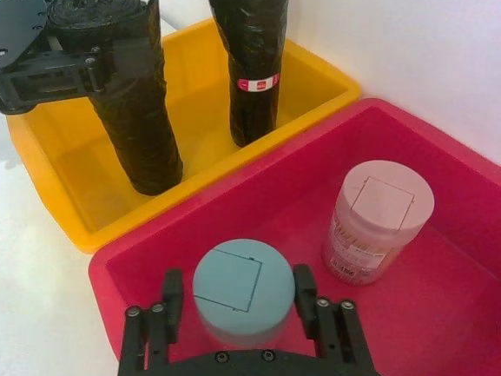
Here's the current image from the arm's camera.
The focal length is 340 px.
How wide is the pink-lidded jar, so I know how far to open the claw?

0.047 m

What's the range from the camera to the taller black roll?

0.249 m

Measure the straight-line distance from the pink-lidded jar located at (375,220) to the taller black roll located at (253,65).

0.142 m

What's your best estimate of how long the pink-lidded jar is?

0.085 m

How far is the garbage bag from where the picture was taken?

0.215 m

